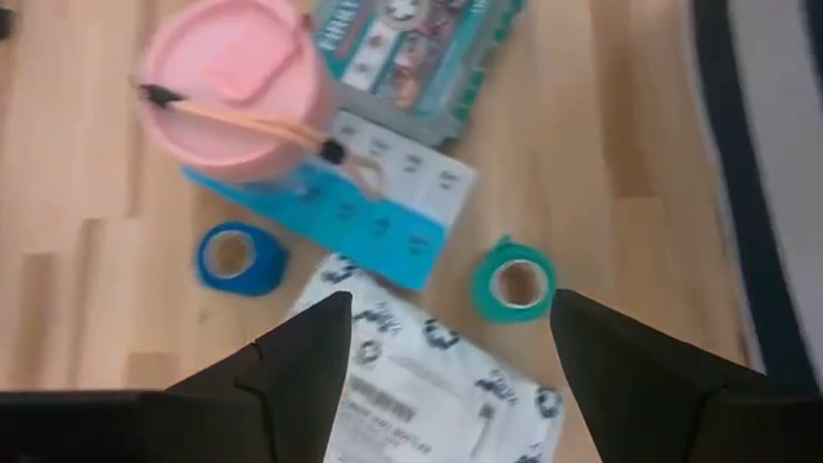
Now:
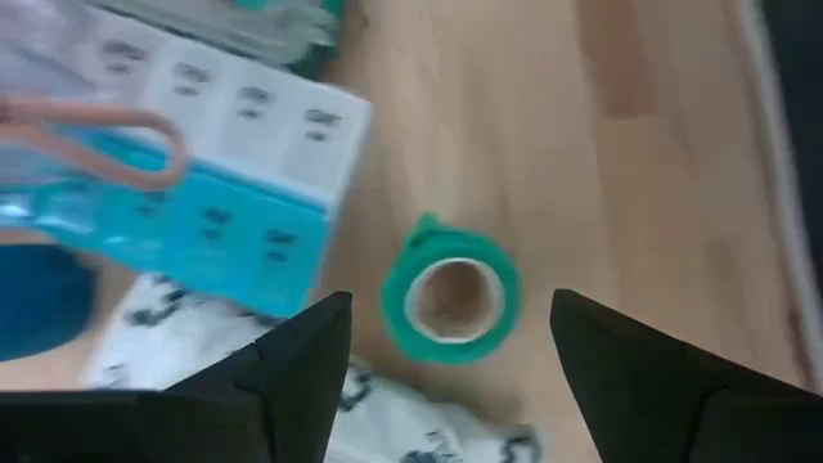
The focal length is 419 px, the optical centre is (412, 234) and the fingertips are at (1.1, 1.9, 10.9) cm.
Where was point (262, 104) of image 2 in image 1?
[417, 165]
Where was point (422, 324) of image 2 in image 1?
[498, 295]
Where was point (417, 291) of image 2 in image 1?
[497, 276]
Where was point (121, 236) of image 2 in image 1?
[325, 228]
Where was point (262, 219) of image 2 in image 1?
[408, 229]
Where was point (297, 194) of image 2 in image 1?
[429, 217]
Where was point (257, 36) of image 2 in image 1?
[421, 129]
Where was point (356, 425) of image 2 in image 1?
[449, 357]
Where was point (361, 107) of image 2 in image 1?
[471, 173]
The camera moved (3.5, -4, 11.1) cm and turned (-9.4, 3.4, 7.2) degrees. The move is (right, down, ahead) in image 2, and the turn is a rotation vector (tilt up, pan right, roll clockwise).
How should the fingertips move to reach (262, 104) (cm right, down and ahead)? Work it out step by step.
Match in image 1: (417, 165)
Lens distortion: small
Without the rotation = (417, 165) rotated by (9.4, -3.4, -7.2) degrees = (378, 93)
Shift in x = 378 − 262 = 116 px
Pixels from centre = 378 − 412 = -34 px
Depth = (focal length × move right − pixels from centre × move ahead) / shift = (419 × 3.5 − (-34) × 11.1) / 116 = (1466.5 − (-377.4)) / 116 = 1843.9 / 116 = 15.9 cm
Right of the camera = (x − centre x) × depth / focal length = (262 − 412) × 15.9 / 419 = -5.7 cm
Down from the camera = (y − centre y) × depth / focal length = (104 − 234) × 15.9 / 419 = -4.9 cm
Offset = (right, down, depth) − fingertips = (-5.7, -4.9, 15.9) − (1.1, 1.9, 10.9) = (-6.8, -6.8, 5.0) cm
Would closing now pinch that exact spot? no
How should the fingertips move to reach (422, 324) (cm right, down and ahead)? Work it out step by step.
Match in image 1: (498, 295)
Lens distortion: small
Without the rotation = (498, 295) rotated by (9.4, -3.4, -7.2) degrees = (474, 216)
Shift in y = 216 − 324 = -108 px
Pixels from centre = 216 − 234 = -18 px
Depth = (focal length × move down − pixels from centre × move ahead) / shift = (419 × (-4) − (-18) × 11.1) / (-108) = (-1676 − (-199.8)) / (-108) = -1476.2 / (-108) = 13.7 cm
Right of the camera = (x − centre x) × depth / focal length = (422 − 412) × 13.7 / 419 = 0.3 cm
Down from the camera = (y − centre y) × depth / focal length = (324 − 234) × 13.7 / 419 = 2.9 cm
Offset = (right, down, depth) − fingertips = (0.3, 2.9, 13.7) − (1.1, 1.9, 10.9) = (-0.8, 1.0, 2.8) cm
Would closing now pinch that exact spot? no
